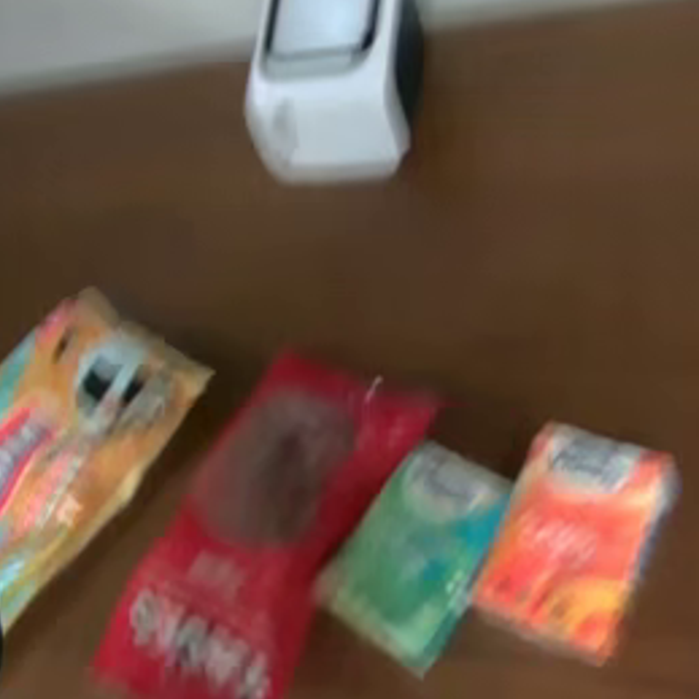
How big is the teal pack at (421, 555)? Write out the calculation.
Physical size ≈ 7.7 cm
Edges: (366, 635), (482, 469)
Apparent size = √((482 - 366)² + (635 - 469)²) = 203 px
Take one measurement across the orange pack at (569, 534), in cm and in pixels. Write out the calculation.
Physical size ≈ 5.3 cm
Edges: (508, 511), (644, 563)
Apparent size = √((644 - 508)² + (563 - 511)²) = 146 px
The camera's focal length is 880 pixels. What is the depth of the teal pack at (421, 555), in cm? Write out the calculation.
Distance from the camera = focal length × physical size / apparent size = 880 × 7.7 / 203 = 33.4 cm
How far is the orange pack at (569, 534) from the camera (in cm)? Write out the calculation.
Distance from the camera = focal length × physical size / apparent size = 880 × 5.3 / 146 = 31.9 cm
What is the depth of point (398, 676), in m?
0.341
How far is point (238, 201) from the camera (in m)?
0.549
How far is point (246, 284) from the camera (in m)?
0.502
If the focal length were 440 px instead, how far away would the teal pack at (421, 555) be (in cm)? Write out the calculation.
Distance from the camera = focal length × physical size / apparent size = 440 × 7.7 / 203 = 16.7 cm
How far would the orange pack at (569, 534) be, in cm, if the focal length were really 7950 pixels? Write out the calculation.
Distance from the camera = focal length × physical size / apparent size = 7950 × 5.3 / 146 = 288.6 cm
